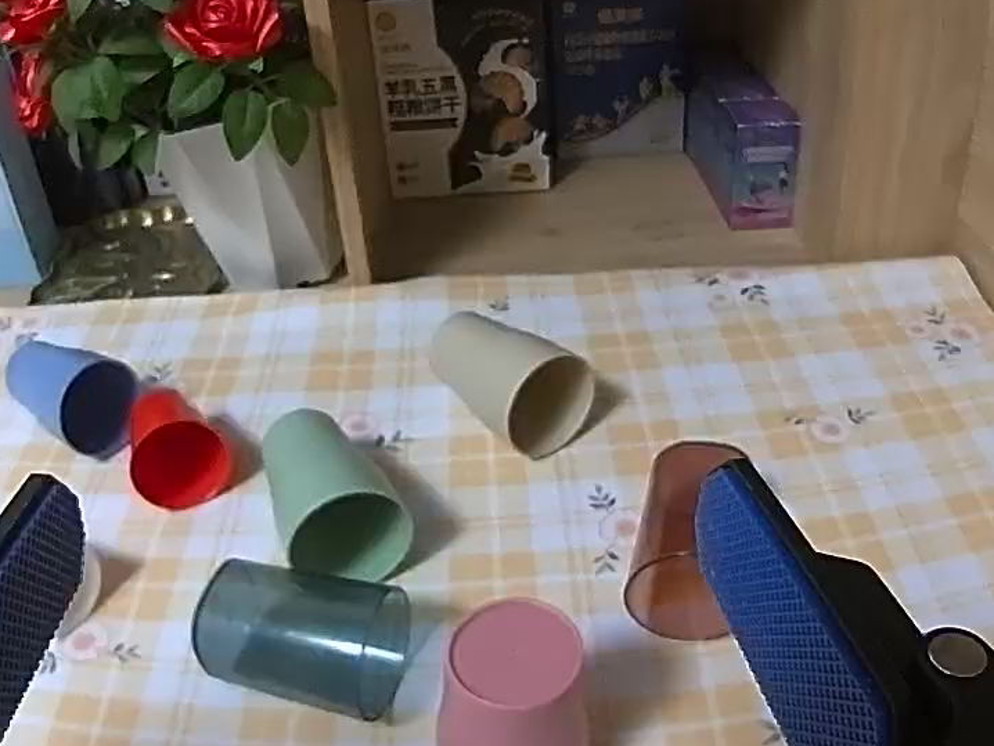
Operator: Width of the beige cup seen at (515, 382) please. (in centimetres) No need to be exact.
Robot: 6 centimetres
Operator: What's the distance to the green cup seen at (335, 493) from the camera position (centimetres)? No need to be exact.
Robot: 43 centimetres
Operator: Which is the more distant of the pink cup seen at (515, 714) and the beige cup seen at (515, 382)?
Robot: The beige cup
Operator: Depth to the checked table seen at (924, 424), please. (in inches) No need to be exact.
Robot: 20 inches
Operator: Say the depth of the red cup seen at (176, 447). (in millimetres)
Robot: 533 millimetres
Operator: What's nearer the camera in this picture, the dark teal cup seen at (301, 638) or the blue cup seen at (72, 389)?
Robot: The dark teal cup
